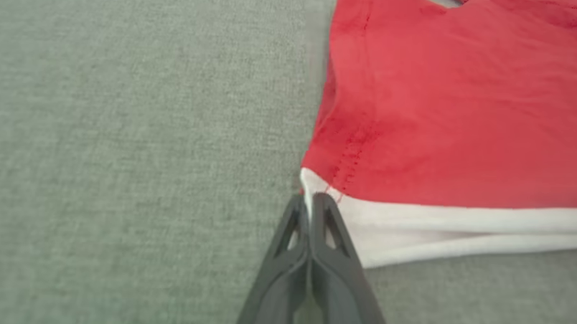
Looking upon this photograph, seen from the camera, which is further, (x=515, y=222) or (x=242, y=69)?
(x=242, y=69)

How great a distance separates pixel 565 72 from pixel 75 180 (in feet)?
0.740

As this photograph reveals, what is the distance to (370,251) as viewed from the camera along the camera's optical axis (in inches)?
4.04

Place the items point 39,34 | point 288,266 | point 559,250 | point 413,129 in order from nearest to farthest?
point 288,266 → point 559,250 → point 413,129 → point 39,34

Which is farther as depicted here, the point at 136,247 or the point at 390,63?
the point at 390,63

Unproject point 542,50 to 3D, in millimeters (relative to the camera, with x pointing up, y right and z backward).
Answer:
(63, 142, -190)

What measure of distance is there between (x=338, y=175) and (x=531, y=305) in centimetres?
7.0

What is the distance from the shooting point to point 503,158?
0.437ft

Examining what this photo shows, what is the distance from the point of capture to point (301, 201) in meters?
0.103

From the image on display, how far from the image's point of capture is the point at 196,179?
11.3 centimetres

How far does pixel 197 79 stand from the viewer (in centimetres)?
14.6

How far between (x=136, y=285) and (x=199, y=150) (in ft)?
0.158

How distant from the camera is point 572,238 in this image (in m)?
0.111

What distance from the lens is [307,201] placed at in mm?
105

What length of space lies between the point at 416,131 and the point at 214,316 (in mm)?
101

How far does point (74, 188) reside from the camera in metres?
0.108

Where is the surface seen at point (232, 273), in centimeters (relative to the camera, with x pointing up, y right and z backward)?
(-3.1, -1.5, -9.4)

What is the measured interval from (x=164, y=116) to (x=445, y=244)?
0.346 feet

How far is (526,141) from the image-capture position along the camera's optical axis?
0.141 m

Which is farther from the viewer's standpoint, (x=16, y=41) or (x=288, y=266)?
(x=16, y=41)

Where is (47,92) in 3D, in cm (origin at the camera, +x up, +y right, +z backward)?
(2.6, -9.0, -13.5)

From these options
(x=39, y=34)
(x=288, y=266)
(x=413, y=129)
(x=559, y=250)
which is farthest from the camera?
(x=39, y=34)
